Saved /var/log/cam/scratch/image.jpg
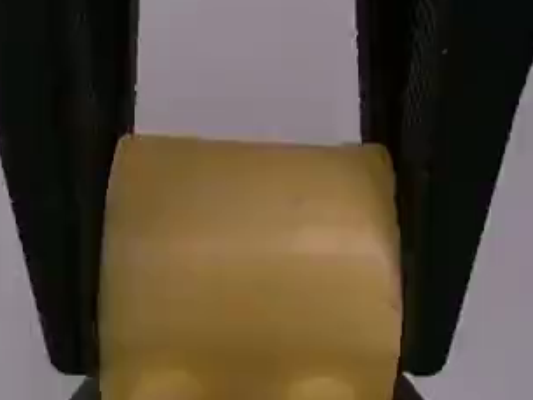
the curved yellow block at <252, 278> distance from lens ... 7 centimetres
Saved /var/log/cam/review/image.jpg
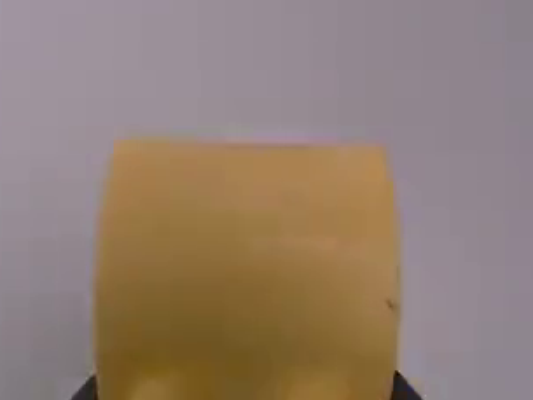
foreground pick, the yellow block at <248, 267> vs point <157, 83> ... the yellow block at <248, 267>
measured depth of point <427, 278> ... 23 centimetres
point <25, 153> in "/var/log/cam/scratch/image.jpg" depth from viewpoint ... 6 centimetres
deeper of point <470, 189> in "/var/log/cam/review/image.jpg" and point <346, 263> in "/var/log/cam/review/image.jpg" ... point <470, 189> in "/var/log/cam/review/image.jpg"
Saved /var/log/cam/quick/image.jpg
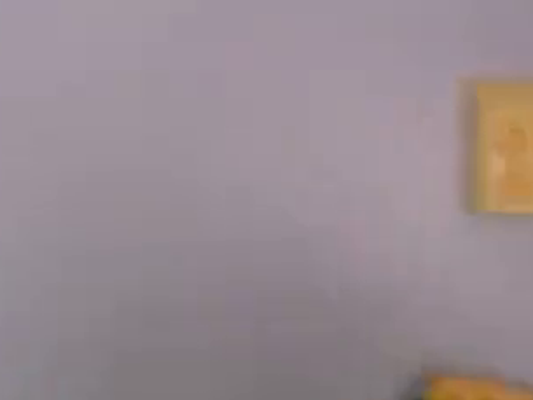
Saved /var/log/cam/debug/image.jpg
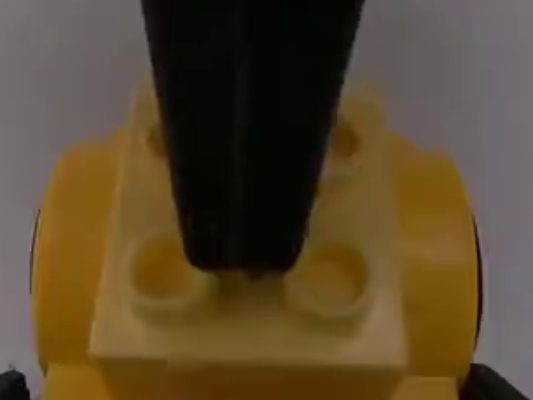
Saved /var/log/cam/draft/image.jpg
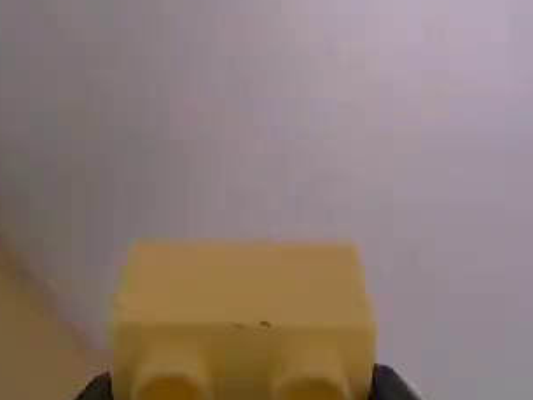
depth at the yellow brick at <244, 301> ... 9 centimetres
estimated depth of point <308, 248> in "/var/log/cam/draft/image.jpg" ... 10 centimetres
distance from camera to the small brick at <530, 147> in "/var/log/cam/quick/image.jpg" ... 23 centimetres
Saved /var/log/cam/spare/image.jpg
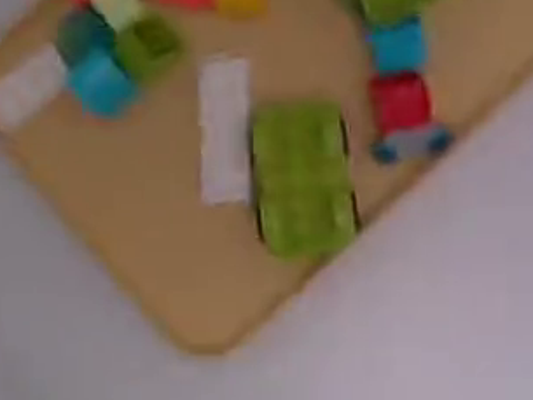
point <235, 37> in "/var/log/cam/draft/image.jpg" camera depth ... 18 centimetres
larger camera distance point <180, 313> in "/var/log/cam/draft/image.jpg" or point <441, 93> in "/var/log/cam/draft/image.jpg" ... point <441, 93> in "/var/log/cam/draft/image.jpg"
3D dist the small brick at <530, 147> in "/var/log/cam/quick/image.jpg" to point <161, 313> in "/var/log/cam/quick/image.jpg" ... 14 centimetres
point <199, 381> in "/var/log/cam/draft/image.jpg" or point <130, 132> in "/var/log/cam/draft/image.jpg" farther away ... point <130, 132> in "/var/log/cam/draft/image.jpg"
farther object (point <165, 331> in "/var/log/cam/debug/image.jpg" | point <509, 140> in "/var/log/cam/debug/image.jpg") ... point <509, 140> in "/var/log/cam/debug/image.jpg"
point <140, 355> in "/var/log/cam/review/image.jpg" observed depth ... 8 centimetres
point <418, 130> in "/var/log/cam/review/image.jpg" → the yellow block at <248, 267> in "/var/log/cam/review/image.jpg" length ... 17 centimetres
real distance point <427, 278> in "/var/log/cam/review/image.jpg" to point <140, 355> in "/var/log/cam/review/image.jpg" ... 16 centimetres
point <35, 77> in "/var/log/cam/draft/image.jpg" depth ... 18 centimetres
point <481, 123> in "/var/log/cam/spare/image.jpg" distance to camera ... 44 centimetres
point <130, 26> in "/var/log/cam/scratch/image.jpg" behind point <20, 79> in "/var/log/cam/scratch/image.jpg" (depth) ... 4 centimetres
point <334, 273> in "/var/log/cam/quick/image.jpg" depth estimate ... 24 centimetres
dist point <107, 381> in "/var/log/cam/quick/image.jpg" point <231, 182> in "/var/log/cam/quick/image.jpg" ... 8 centimetres
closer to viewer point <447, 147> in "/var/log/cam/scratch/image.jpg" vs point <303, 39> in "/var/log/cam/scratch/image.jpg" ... point <447, 147> in "/var/log/cam/scratch/image.jpg"
